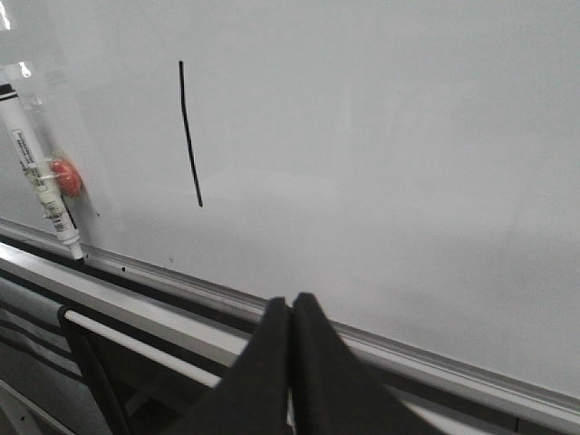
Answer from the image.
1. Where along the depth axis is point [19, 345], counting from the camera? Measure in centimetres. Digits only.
63
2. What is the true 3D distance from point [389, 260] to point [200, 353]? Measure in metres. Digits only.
0.21
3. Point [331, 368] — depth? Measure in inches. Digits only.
3
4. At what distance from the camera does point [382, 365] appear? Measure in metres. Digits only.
0.25
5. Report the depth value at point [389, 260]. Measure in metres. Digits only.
0.21
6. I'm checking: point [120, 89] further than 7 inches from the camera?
Yep.
